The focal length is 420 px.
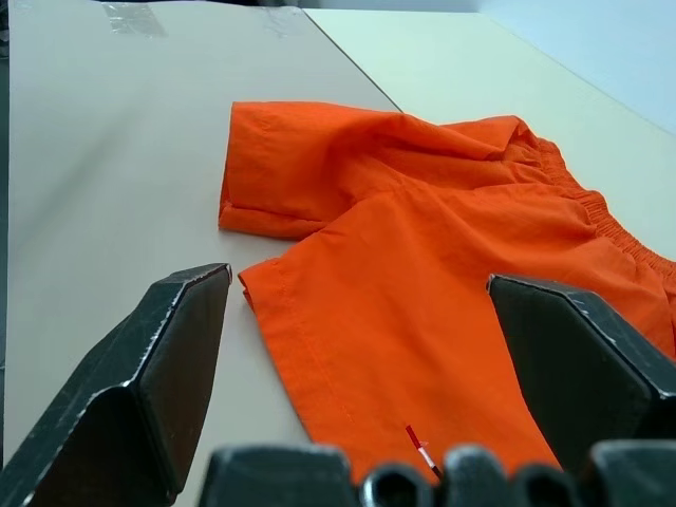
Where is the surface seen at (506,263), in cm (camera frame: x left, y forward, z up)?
(-11.6, 27.7, -0.7)

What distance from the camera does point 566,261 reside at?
29.2 centimetres

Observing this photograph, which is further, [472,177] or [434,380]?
[472,177]

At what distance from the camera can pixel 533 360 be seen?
8.2 cm

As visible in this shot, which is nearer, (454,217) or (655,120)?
(454,217)

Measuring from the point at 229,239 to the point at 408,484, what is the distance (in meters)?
0.230

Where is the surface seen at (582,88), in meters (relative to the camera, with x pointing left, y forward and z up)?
(-0.384, 0.634, 0.254)

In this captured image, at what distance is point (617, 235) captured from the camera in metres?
0.343

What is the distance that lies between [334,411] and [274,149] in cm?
15.8

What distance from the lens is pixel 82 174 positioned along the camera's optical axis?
0.280 meters

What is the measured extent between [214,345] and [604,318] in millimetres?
74

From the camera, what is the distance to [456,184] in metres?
0.342

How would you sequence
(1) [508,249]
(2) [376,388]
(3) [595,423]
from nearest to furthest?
(3) [595,423]
(2) [376,388]
(1) [508,249]

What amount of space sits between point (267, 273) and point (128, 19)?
39.5cm

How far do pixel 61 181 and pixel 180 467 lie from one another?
0.881ft

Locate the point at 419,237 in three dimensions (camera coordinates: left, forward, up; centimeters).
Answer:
(-5.9, 28.4, 1.1)

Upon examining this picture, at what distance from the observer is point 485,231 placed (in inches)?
12.04

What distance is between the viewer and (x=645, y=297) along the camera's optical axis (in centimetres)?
28.1

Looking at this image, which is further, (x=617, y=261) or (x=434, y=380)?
(x=617, y=261)

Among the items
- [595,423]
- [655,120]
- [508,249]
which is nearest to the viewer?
[595,423]

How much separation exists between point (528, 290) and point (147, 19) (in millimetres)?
535

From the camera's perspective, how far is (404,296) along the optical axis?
0.248 meters

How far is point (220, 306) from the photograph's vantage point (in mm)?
95
